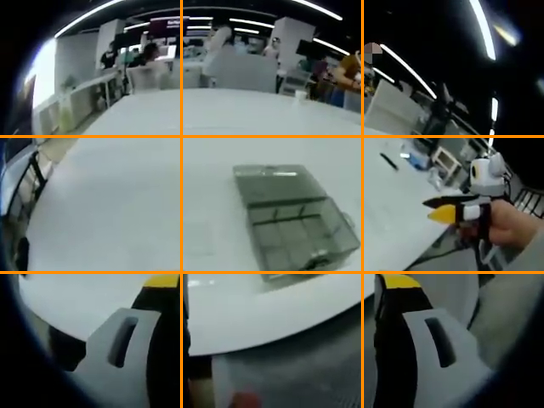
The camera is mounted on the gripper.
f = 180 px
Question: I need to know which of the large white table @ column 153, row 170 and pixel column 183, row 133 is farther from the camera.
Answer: Pixel column 183, row 133

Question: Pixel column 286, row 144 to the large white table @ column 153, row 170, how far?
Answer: 387 millimeters

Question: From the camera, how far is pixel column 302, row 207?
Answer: 330 millimeters

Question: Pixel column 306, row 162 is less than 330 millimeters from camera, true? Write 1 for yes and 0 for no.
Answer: 0

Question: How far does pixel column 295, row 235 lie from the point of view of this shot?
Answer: 313 millimeters

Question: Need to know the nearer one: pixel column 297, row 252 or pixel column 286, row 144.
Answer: Pixel column 297, row 252

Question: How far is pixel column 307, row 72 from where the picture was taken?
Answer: 2506 millimeters

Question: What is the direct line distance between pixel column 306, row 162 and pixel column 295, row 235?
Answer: 250 millimeters

